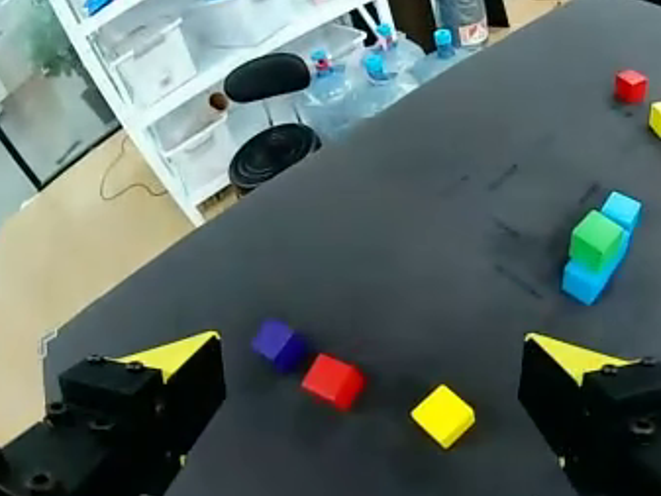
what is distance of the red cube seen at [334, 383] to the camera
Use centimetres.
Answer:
28.7 cm
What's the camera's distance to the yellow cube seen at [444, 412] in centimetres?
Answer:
24.8 cm
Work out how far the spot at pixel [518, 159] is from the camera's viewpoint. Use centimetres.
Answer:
39.8 cm
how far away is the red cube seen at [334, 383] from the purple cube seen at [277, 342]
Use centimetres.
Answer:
6.3 cm
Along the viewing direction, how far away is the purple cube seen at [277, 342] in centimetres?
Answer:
32.7 cm
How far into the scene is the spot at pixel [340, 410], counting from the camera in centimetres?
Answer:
30.3 cm
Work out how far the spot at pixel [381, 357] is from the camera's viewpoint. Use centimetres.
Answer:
32.0 cm
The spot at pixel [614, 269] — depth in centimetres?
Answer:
28.4 cm
